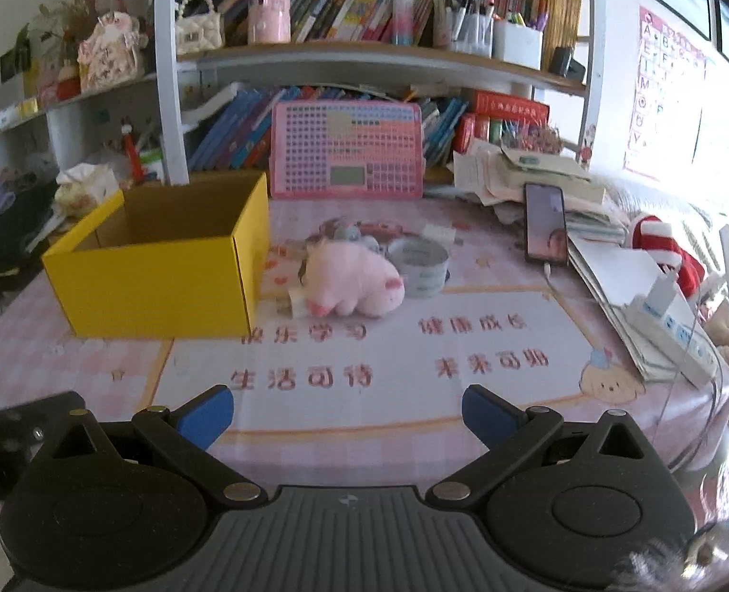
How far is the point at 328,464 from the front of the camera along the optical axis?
10.04 inches

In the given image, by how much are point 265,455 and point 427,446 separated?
132mm

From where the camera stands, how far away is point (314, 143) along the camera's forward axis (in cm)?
69.1

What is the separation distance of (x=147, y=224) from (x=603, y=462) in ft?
1.95

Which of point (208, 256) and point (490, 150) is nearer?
point (208, 256)

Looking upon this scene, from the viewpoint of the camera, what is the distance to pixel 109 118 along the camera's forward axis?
31.51 inches

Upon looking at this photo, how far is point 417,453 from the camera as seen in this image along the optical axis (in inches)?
10.55

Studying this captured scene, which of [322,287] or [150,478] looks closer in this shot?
[150,478]

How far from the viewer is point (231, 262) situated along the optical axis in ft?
1.02

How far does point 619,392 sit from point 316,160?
67.0cm

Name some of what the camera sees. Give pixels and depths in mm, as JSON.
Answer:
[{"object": "yellow box", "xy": [162, 276], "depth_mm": 308}, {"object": "pink plush pig", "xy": [351, 283], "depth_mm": 369}]

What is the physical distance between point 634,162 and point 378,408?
137.4 centimetres

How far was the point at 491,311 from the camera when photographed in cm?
43.0

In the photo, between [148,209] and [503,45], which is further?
[503,45]

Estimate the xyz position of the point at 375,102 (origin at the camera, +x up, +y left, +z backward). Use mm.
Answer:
(415, -28, -685)

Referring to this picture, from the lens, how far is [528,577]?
34 millimetres

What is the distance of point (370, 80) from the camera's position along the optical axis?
0.81 metres

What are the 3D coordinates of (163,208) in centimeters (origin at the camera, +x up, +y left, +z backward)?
(13.6, 30.4, -47.0)
